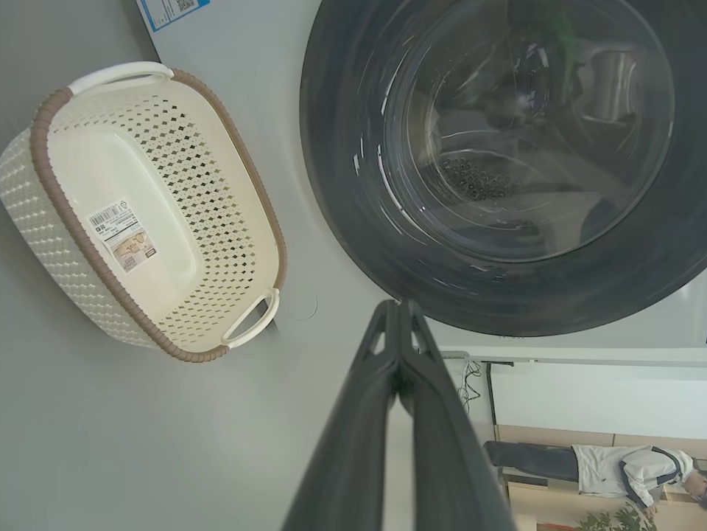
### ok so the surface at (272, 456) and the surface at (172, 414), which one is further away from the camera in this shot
The surface at (272, 456).

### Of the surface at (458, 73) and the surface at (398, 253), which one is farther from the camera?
The surface at (398, 253).

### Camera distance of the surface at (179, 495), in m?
0.504 meters.

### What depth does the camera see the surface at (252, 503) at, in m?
0.620 meters.

